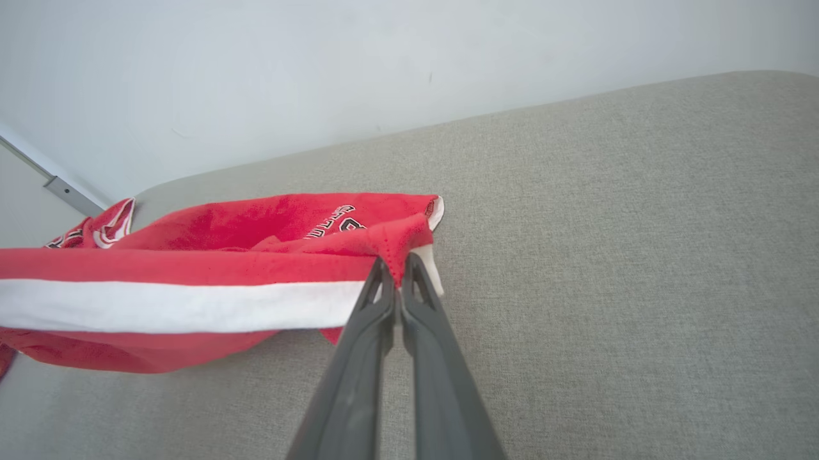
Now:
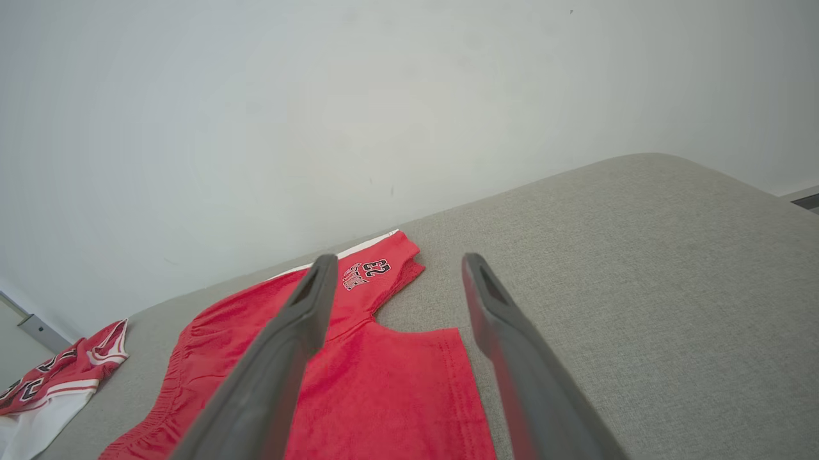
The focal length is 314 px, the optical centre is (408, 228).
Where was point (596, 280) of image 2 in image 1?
[690, 270]
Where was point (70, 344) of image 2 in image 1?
[100, 206]
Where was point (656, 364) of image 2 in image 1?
[745, 414]
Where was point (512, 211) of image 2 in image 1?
[586, 134]
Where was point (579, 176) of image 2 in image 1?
[692, 93]
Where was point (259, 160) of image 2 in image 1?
[263, 17]
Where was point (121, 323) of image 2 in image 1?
[129, 202]
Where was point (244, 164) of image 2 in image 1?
[245, 22]
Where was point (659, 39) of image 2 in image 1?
out of view
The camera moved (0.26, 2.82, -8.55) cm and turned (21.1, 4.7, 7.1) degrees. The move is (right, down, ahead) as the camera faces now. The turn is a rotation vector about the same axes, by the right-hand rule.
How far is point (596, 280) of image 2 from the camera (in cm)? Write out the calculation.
In image 1: (690, 270)
Lens distortion: too large to triangulate
Depth ≈ 26.9 cm
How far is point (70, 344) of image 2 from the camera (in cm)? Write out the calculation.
In image 1: (100, 206)
Lens distortion: too large to triangulate
Depth ≈ 85.5 cm
